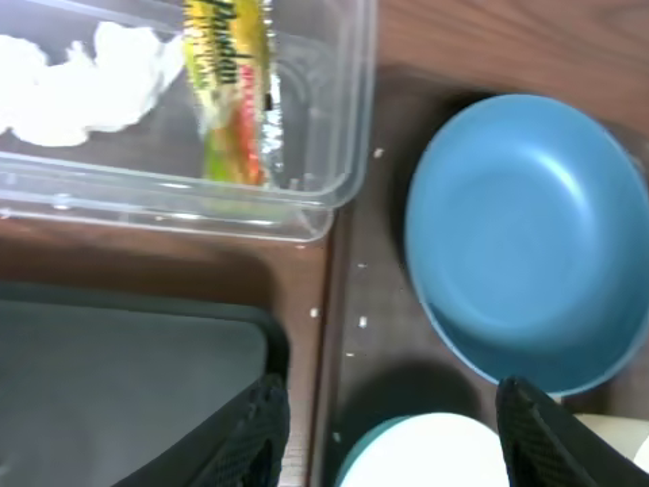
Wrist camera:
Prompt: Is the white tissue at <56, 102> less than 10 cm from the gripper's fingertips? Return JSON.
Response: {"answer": false}

